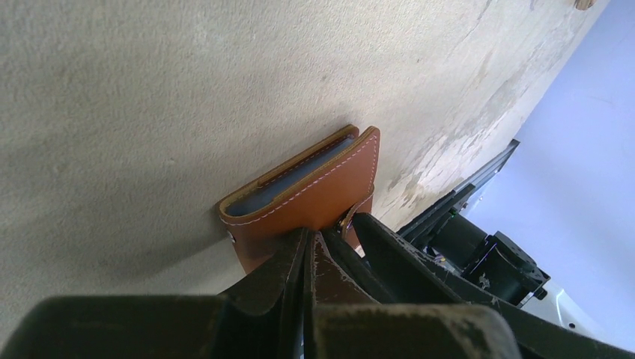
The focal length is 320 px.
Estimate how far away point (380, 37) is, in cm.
12.9
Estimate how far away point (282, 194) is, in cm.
12.4
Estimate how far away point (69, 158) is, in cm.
7.4
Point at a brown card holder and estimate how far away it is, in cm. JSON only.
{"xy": [325, 194], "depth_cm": 13.9}
